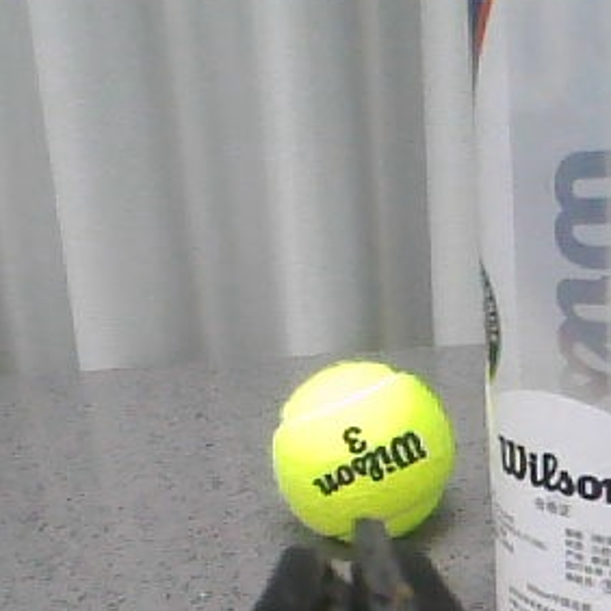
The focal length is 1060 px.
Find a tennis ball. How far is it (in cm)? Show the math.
Pixel: (360, 440)
Opposite edges: (274, 460), (451, 438)
Size in pixels = sqrt((451 - 274)**2 + (460 - 438)**2) = 178 px
Actual size ~ 6.6 cm
Depth = focal length * actual size / size in pixels = 1060 * 6.6 / 178 = 39.3 cm
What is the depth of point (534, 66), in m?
0.207
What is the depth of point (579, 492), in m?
0.227
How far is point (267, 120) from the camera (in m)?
0.644
